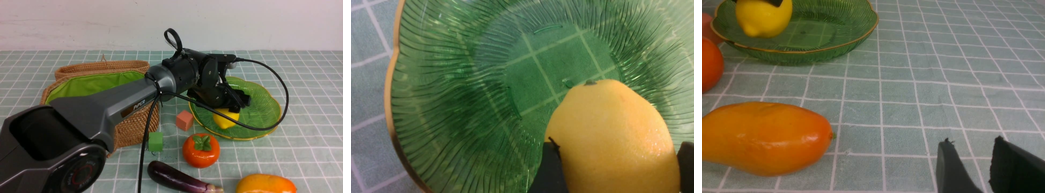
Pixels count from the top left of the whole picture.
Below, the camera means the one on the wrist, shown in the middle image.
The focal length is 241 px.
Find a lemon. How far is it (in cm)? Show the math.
Pixel: (613, 134)
Endpoints: (545, 136), (670, 136)
Span in pixels = 670 - 545 = 125 px
Actual span ≈ 5.6 cm
Distance from the camera = focal length × actual span / span in pixels = 241 × 5.6 / 125 = 10.8 cm
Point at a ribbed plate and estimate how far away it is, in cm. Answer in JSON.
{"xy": [458, 93], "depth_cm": 16.7}
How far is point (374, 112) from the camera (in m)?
0.16
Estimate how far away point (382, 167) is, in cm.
15.7
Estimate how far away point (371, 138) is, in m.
0.16
